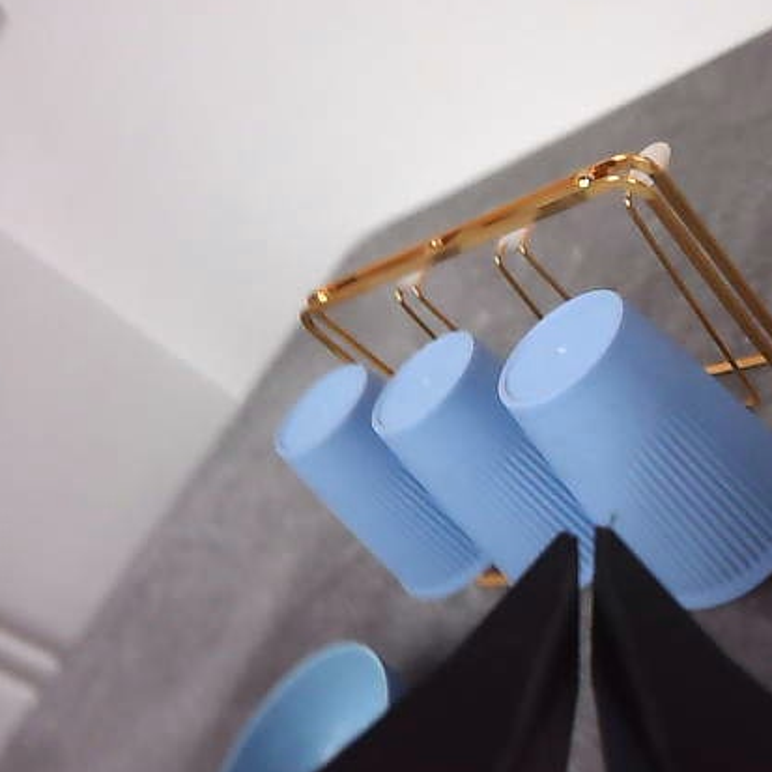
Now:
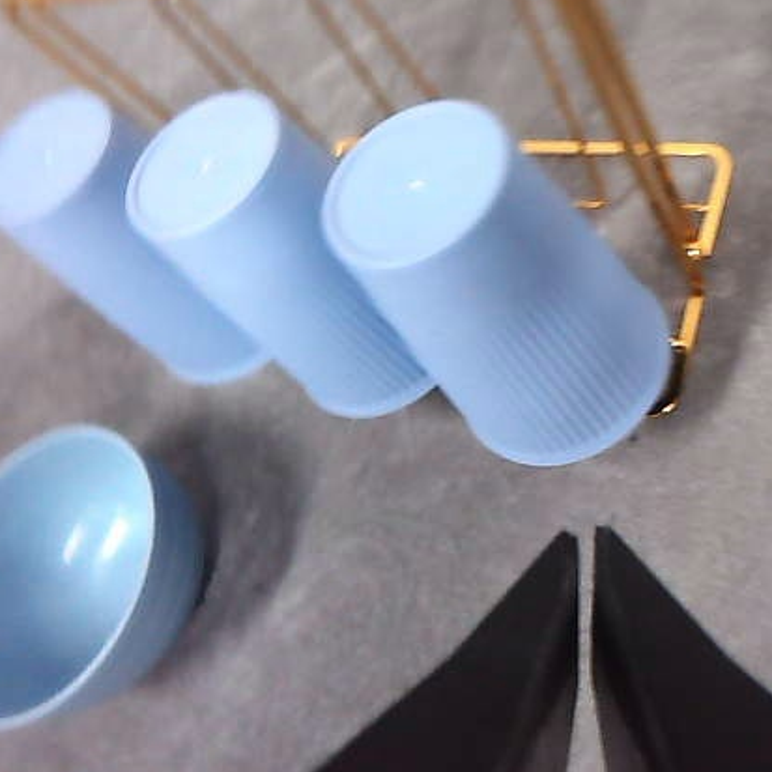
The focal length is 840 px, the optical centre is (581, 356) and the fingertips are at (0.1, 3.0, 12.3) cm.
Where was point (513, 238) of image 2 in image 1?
[632, 370]
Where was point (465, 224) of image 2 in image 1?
[593, 361]
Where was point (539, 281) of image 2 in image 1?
[661, 406]
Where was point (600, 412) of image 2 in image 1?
[747, 540]
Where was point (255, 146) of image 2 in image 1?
[457, 360]
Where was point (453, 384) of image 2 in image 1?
[608, 516]
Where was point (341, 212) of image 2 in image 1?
[510, 381]
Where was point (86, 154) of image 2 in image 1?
[349, 398]
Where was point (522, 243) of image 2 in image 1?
[641, 375]
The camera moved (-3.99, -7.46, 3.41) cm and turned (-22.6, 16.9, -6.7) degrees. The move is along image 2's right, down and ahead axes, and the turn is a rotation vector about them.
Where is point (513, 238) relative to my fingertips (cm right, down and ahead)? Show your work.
Same point in image 1: (632, 370)
Lens distortion: small
Without the rotation = (632, 370) rotated by (22.6, -16.9, 6.7) degrees = (391, 7)
Disparity in y = 7 - 238 = -231 px
Pixels from centre = 7 - 356 = -349 px
Depth = (focal length · move down - pixels from centre · move ahead) / disparity = (840 · (-7.46) - (-349) · 3.41) / (-231) = (-6266.4 - (-1190.09)) / (-231) = -5076.31 / (-231) = 22.0 cm
Right of the camera = (x - centre x) · depth / focal length = (513 - 581) · 22.0 / 840 = -1.8 cm
Down from the camera = (y - centre y) · depth / focal length = (238 - 356) · 22.0 / 840 = -3.1 cm
Offset = (right, down, depth) - fingertips = (-1.8, -3.1, 22.0) - (0.1, 3.0, 12.3) = (-1.9, -6.1, 9.7) cm
Between the fingers? no
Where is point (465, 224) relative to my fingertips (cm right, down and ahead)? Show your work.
Same point in image 1: (593, 361)
Lens distortion: small
Without the rotation = (593, 361) rotated by (22.6, -16.9, 6.7) degrees = (347, -12)
Disparity in y = -12 - 224 = -236 px
Pixels from centre = -12 - 356 = -368 px
Depth = (focal length · move down - pixels from centre · move ahead) / disparity = (840 · (-7.46) - (-368) · 3.41) / (-236) = (-6266.4 - (-1254.88)) / (-236) = -5011.52 / (-236) = 21.2 cm
Right of the camera = (x - centre x) · depth / focal length = (465 - 581) · 21.2 / 840 = -2.9 cm
Down from the camera = (y - centre y) · depth / focal length = (224 - 356) · 21.2 / 840 = -3.3 cm
Offset = (right, down, depth) - fingertips = (-2.9, -3.3, 21.2) - (0.1, 3.0, 12.3) = (-3.0, -6.3, 8.9) cm
Between the fingers? no
